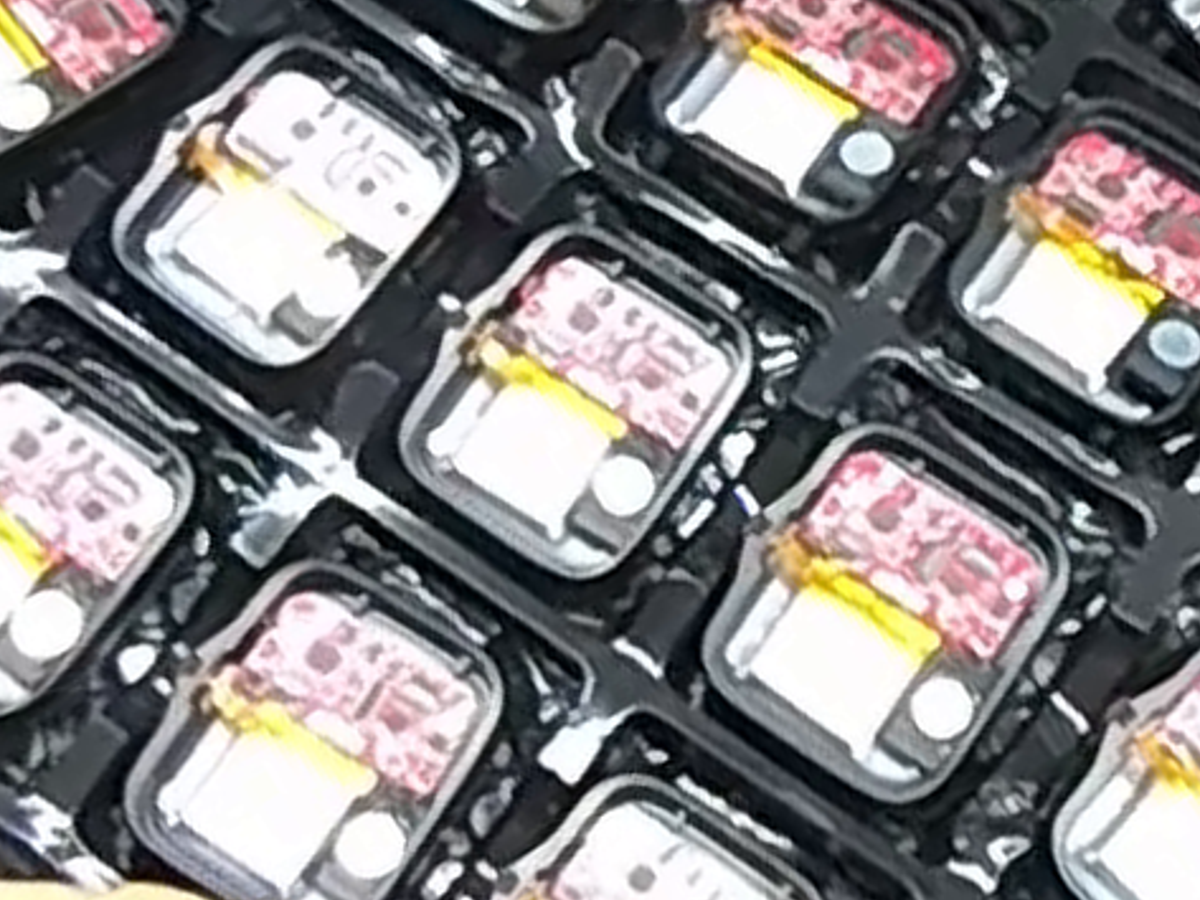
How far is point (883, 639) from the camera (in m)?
0.256
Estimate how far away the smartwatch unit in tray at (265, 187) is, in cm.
27.9
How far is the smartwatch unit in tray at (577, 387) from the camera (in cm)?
26.9
